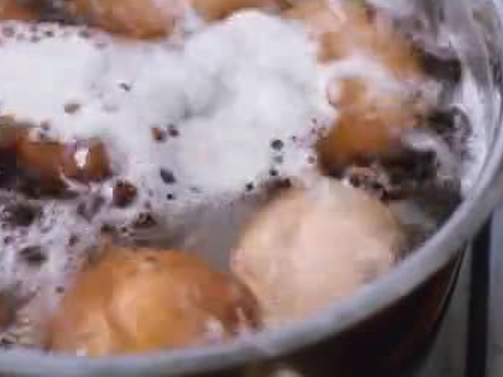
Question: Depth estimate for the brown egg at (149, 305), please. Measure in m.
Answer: Approx. 0.501 m.

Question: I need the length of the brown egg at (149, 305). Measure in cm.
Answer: Approx. 5.2 cm.

